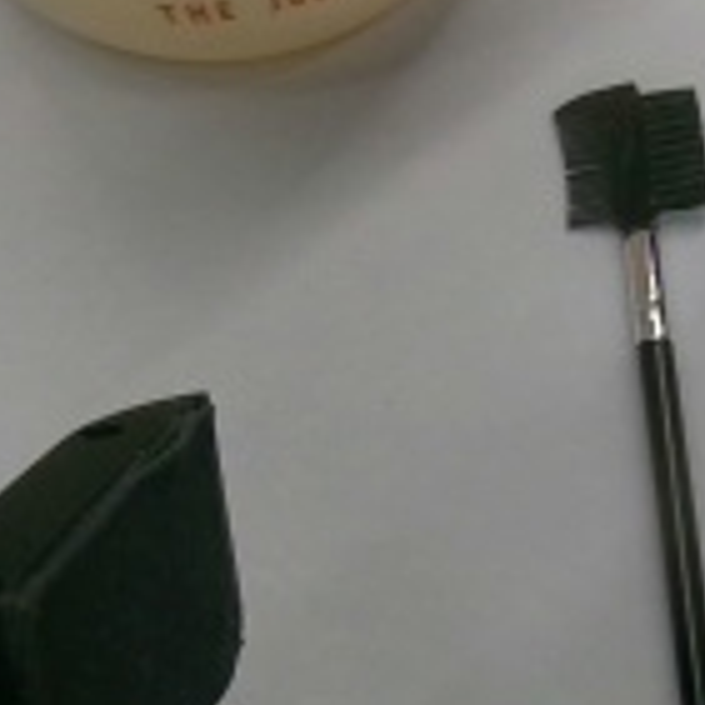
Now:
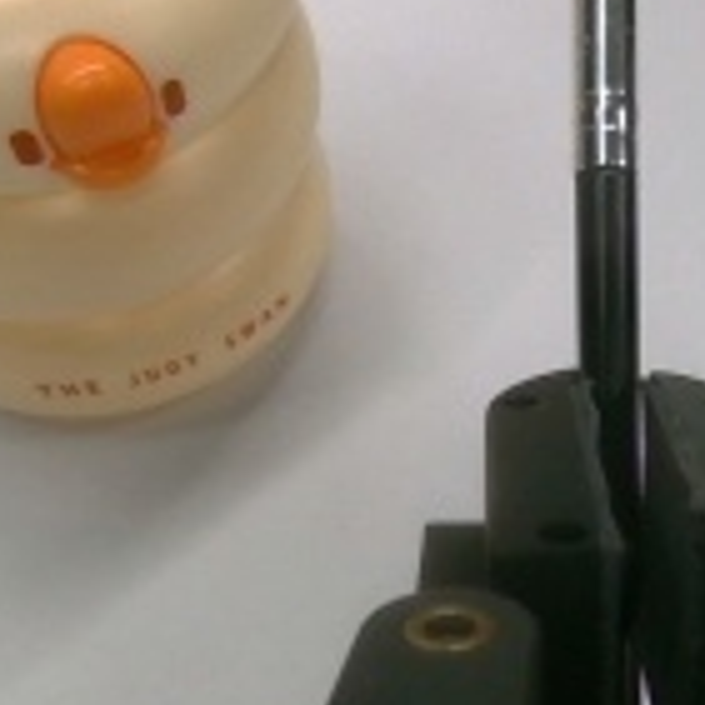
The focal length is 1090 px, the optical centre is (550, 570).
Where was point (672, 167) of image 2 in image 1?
out of view
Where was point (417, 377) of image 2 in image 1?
[614, 24]
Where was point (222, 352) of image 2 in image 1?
out of view
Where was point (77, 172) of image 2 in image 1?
out of view
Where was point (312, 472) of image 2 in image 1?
[485, 138]
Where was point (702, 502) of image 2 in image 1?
on the gripper
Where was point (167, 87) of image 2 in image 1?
out of view
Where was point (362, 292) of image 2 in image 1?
out of view
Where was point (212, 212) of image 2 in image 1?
out of view
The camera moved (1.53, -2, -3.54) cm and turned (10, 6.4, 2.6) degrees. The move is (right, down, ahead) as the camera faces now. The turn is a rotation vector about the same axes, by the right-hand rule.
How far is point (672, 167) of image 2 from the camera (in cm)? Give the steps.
Same point in image 1: out of view, so can't triangulate
Depth by eye ≈ 28.3 cm
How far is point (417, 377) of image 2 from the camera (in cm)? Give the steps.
Same point in image 1: (614, 24)
Lens distortion: small
With the camera's turn undone = (614, 24) rotated by (-10, -6.4, -2.6) degrees = (473, 245)
Disparity in y = 245 − 377 = -132 px
Pixels from centre = 245 − 570 = -325 px
Depth = (focal length × move down − pixels from centre × move ahead) ÷ disparity = (1090 × (-2) − (-325) × (-3.54)) ÷ (-132) = (-2180 − 1150.5) ÷ (-132) = -3330.5 ÷ (-132) = 25.2 cm
